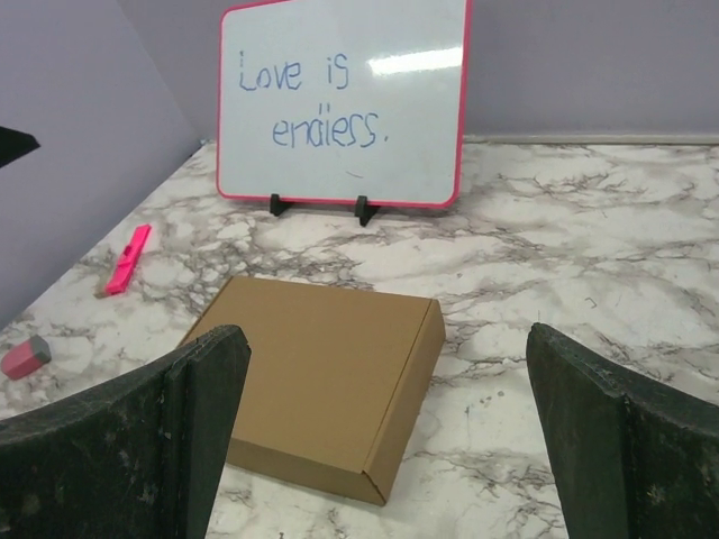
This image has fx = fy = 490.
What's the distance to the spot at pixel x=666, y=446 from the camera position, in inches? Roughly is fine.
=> about 3 in
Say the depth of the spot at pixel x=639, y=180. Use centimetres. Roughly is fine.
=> about 60 cm
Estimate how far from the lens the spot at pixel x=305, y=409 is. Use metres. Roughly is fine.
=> about 0.43 m
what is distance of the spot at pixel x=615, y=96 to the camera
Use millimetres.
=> about 657 mm
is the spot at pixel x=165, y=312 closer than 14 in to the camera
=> no
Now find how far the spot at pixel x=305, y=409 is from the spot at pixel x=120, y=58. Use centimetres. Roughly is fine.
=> about 82 cm
